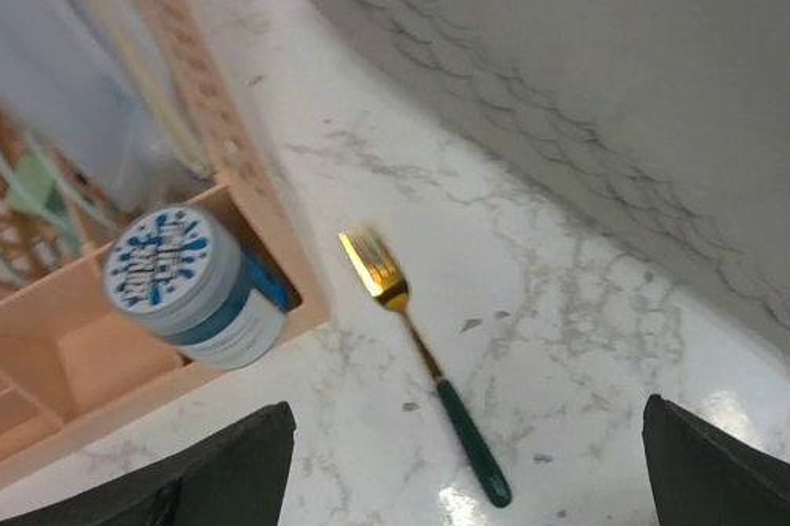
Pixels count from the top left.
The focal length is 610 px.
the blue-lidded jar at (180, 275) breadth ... 5.8 cm
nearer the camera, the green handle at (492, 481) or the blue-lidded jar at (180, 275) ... The blue-lidded jar
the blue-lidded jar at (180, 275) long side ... 9.0 cm
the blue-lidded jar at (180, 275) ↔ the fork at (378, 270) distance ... 12.7 cm
